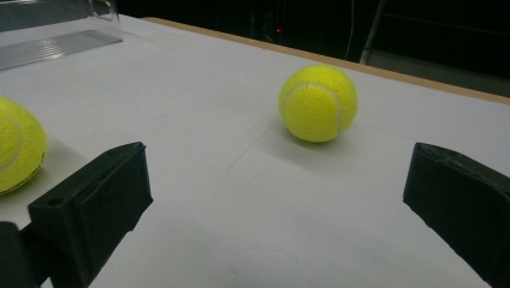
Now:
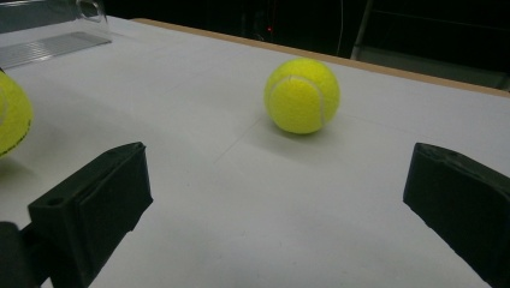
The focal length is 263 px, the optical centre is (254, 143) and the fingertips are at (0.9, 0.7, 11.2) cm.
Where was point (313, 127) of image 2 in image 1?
[329, 136]
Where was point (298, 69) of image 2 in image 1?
[316, 76]
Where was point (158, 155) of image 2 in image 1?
[168, 160]
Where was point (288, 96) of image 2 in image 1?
[304, 104]
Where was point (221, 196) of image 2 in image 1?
[232, 204]
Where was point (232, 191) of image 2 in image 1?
[244, 200]
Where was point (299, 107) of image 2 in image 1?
[316, 115]
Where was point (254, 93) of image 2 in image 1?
[266, 97]
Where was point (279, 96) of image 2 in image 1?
[295, 103]
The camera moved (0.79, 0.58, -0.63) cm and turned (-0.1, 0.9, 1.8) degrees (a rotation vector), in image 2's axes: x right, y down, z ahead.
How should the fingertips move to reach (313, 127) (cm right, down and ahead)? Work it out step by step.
Match in image 1: (329, 136)
Lens distortion: small
Without the rotation = (329, 136) rotated by (0.1, -0.9, -1.8) degrees = (324, 133)
Disparity in x = 324 - 313 = 11 px
Pixels from centre = 324 - 254 = 70 px
Depth = (focal length · move right - pixels from centre · move ahead) / disparity = (263 · 0.79 - 70 · (-0.63)) / 11 = (207.77 - (-44.1)) / 11 = 251.87 / 11 = 22.9 cm
Right of the camera = (x - centre x) · depth / focal length = (313 - 254) · 22.9 / 263 = 5.1 cm
Down from the camera = (y - centre y) · depth / focal length = (127 - 143) · 22.9 / 263 = -1.4 cm
From the fingertips = (right, down, depth) - fingertips = (5.1, -1.4, 22.9) - (0.9, 0.7, 11.2) = (4.2, -2.1, 11.7) cm
If I closed now, would that point be between the fingertips? no
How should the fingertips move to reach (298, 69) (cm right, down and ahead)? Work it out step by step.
Match in image 1: (316, 76)
Lens distortion: small
Without the rotation = (316, 76) rotated by (0.1, -0.9, -1.8) degrees = (310, 74)
Disparity in x = 310 - 298 = 12 px
Pixels from centre = 310 - 254 = 56 px
Depth = (focal length · move right - pixels from centre · move ahead) / disparity = (263 · 0.79 - 56 · (-0.63)) / 12 = (207.77 - (-35.28)) / 12 = 243.05 / 12 = 20.3 cm
Right of the camera = (x - centre x) · depth / focal length = (298 - 254) · 20.3 / 263 = 3.4 cm
Down from the camera = (y - centre y) · depth / focal length = (69 - 143) · 20.3 / 263 = -5.7 cm
From the fingertips = (right, down, depth) - fingertips = (3.4, -5.7, 20.3) - (0.9, 0.7, 11.2) = (2.5, -6.4, 9.1) cm
If I closed now, would that point be between the fingertips? no
